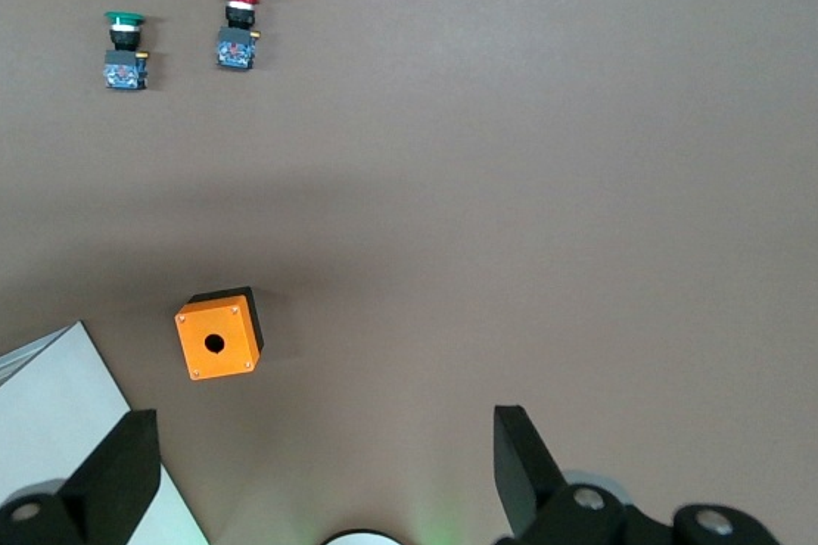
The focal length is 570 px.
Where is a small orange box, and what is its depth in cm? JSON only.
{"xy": [218, 324], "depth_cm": 61.2}
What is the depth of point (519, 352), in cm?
68.0
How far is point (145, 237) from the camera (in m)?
0.658
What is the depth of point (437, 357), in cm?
68.3
